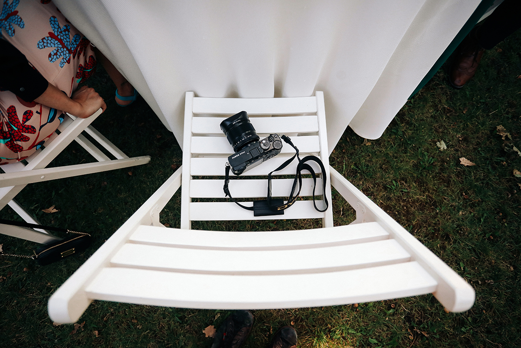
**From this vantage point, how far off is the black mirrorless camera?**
around 65.3 cm

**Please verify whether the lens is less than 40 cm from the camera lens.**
no

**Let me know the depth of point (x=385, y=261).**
around 47.4 cm

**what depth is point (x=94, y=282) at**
around 43.5 cm

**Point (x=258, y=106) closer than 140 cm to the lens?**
yes

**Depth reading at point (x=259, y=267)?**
around 46.7 cm

